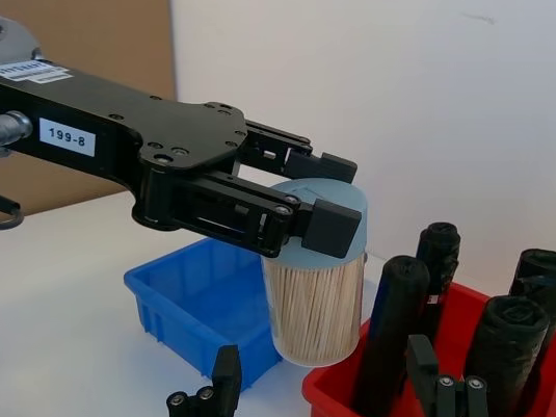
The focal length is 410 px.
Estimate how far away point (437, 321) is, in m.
0.429
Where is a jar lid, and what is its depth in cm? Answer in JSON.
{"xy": [310, 188], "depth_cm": 19.0}
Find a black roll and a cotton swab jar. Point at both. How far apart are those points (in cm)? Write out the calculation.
Black roll: at (510, 331), depth ≈ 26.8 cm
Cotton swab jar: at (314, 287), depth ≈ 17.4 cm
Gap in the image plane ≈ 13.7 cm
Depth gap = 26.8 - 17.4 = 9.4 cm
Straight-line distance = √(gap in the image plane² + depth gap²) = √(13.7² + 9.4²) = 16.6 cm
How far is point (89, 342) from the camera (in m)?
0.450
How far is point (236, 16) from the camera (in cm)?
68.0
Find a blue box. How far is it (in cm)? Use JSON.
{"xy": [202, 300], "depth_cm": 52.1}
